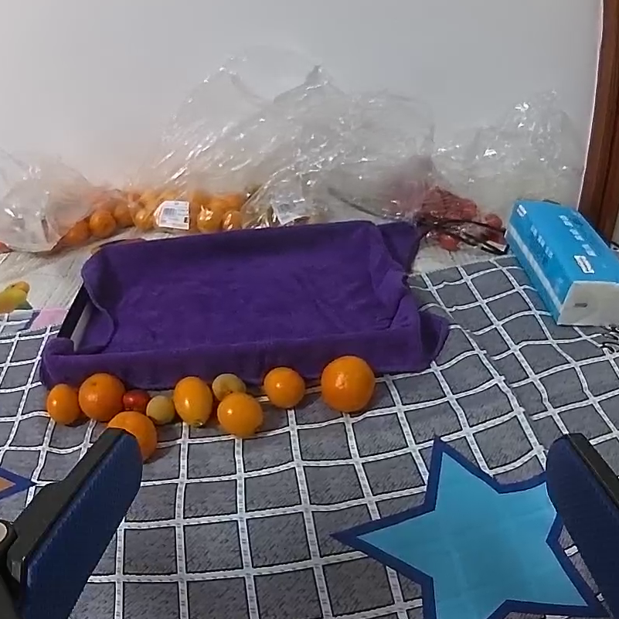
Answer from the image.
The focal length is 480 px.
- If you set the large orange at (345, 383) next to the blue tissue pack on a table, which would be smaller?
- The large orange
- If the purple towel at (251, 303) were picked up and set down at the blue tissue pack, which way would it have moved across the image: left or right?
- Right
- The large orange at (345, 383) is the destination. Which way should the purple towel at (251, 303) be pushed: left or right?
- Right
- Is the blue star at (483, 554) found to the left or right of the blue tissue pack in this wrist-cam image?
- Left
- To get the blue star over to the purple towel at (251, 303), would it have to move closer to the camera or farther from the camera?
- Farther
